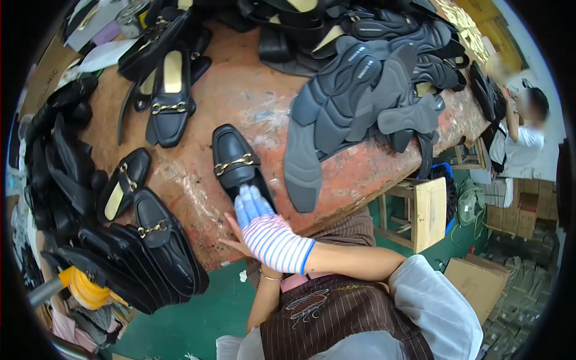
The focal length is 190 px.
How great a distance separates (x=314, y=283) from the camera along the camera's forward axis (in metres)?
0.353

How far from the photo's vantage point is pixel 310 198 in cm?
38.6

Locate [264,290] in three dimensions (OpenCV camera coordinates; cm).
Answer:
(-5.4, 23.2, 36.2)

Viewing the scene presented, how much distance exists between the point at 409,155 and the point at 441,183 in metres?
0.486

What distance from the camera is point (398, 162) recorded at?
40.9 cm

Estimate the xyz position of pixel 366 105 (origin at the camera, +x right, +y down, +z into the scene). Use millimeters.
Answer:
(164, -170, 342)

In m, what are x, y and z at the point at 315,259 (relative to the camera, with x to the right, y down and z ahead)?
(0.039, 0.108, 0.254)

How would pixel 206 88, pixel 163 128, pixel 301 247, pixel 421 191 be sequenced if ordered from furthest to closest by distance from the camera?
pixel 421 191, pixel 206 88, pixel 163 128, pixel 301 247

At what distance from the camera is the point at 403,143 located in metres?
0.376

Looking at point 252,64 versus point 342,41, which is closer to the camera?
point 342,41

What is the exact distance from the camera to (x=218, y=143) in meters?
0.321

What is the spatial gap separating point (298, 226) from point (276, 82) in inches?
12.57

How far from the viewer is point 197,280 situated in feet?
1.029

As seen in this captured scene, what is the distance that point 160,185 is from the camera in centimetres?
35.2

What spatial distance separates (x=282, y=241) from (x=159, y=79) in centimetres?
41.0

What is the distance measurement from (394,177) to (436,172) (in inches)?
36.73

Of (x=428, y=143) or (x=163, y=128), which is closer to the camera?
(x=163, y=128)

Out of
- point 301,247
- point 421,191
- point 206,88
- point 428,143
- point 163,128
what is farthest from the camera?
point 421,191

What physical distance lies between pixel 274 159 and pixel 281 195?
0.075m

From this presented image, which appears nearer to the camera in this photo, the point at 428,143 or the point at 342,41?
the point at 342,41

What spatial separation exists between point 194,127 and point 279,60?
235 mm

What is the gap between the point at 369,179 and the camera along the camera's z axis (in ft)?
1.312

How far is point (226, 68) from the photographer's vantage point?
0.345 metres
